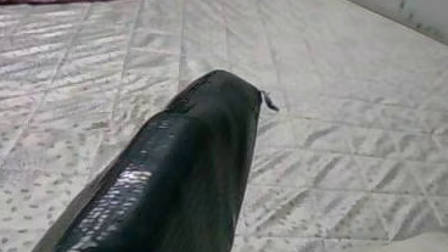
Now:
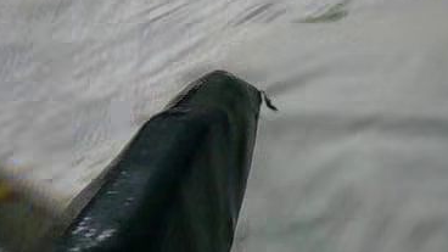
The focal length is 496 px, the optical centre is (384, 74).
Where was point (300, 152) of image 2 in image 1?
out of view
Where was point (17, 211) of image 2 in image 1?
out of view
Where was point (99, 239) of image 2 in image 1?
on the gripper
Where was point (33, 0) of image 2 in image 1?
out of view
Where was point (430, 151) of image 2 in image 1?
out of view
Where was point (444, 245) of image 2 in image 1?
out of view
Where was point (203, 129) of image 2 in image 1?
on the gripper
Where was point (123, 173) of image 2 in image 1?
on the gripper
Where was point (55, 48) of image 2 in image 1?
out of view
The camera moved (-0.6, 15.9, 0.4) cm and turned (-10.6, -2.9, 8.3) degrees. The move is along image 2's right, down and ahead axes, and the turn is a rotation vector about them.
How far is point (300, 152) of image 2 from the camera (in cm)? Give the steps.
In image 1: out of view, so can't triangulate
Estimated depth ≈ 31.0 cm
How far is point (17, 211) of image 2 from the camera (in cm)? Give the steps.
In image 1: out of view, so can't triangulate
Estimated depth ≈ 39.2 cm
